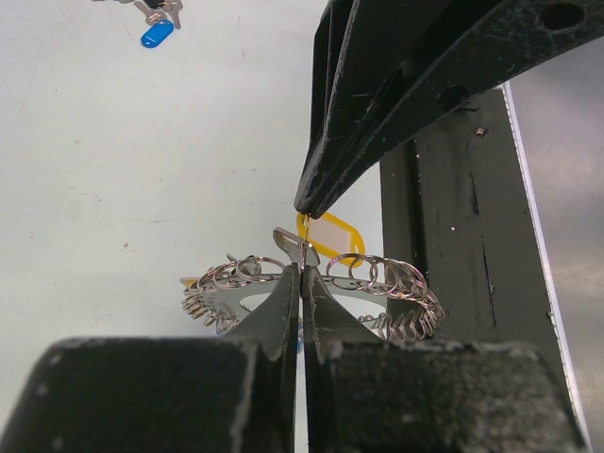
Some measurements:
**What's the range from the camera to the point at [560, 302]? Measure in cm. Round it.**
35 cm

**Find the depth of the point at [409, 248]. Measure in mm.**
371 mm

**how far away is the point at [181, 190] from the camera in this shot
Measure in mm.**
373 mm

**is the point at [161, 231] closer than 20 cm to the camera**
no

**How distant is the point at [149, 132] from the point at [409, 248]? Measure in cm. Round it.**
30 cm

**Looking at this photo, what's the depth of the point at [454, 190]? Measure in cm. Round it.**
39 cm

